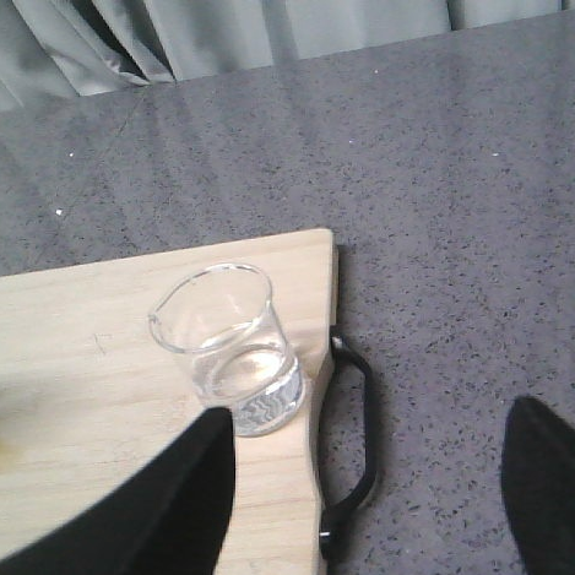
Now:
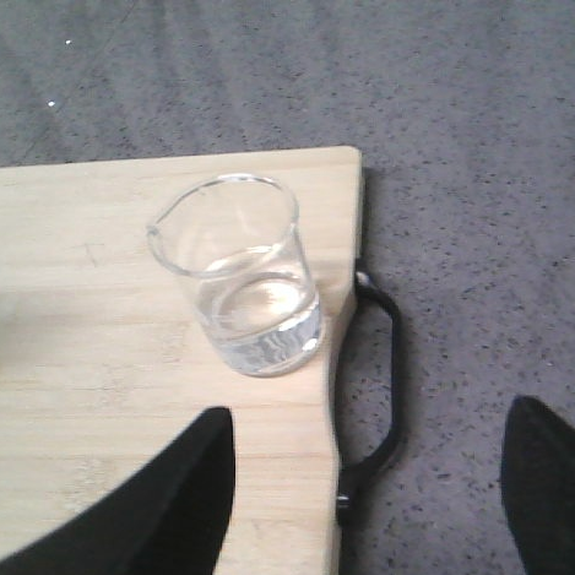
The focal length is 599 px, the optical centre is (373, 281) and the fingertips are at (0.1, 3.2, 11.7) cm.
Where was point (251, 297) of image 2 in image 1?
[240, 367]
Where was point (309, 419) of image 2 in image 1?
[294, 469]
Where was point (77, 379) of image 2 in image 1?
[92, 455]
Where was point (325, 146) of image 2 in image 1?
[303, 229]
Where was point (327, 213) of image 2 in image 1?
[305, 289]
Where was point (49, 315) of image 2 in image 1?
[65, 401]
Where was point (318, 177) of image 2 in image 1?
[296, 257]
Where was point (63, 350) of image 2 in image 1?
[78, 431]
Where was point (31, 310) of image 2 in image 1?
[49, 399]
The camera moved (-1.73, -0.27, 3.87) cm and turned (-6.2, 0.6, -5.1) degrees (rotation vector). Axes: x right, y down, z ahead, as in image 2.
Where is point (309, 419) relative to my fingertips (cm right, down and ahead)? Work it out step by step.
Same point in image 1: (294, 469)
Lens distortion: small
With the camera's turn undone = (294, 469) rotated by (6.2, -0.6, 5.1) degrees = (277, 392)
Parallax in x = 277 - 309 = -32 px
Pixels from centre = 277 - 373 = -96 px
Depth = (focal length × move right - pixels from centre × move ahead) / parallax = (599 × (-1.73) - (-96) × 3.87) / (-32) = (-1036.27 - (-371.52)) / (-32) = -664.75 / (-32) = 20.8 cm
Right of the camera = (x - centre x) × depth / focal length = (309 - 373) × 20.8 / 599 = -2.2 cm
Down from the camera = (y - centre y) × depth / focal length = (419 - 281) × 20.8 / 599 = 4.8 cm
Offset = (right, down, depth) - fingertips = (-2.2, 4.8, 20.8) - (0.1, 3.2, 11.7) = (-2.3, 1.6, 9.1) cm
Would the fingertips close on that exact spot? no
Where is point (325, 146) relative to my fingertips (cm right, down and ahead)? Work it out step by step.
Same point in image 1: (303, 229)
Lens distortion: small
With the camera's turn undone = (303, 229) rotated by (6.2, -0.6, 5.1) degrees = (303, 156)
Parallax in x = 303 - 325 = -22 px
Pixels from centre = 303 - 373 = -70 px
Depth = (focal length × move right - pixels from centre × move ahead) / parallax = (599 × (-1.73) - (-70) × 3.87) / (-22) = (-1036.27 - (-270.9)) / (-22) = -765.37 / (-22) = 34.8 cm
Right of the camera = (x - centre x) × depth / focal length = (325 - 373) × 34.8 / 599 = -2.8 cm
Down from the camera = (y - centre y) × depth / focal length = (146 - 281) × 34.8 / 599 = -7.8 cm
Offset = (right, down, depth) - fingertips = (-2.8, -7.8, 34.8) - (0.1, 3.2, 11.7) = (-2.9, -11.0, 23.1) cm
Would the fingertips close on that exact spot? no
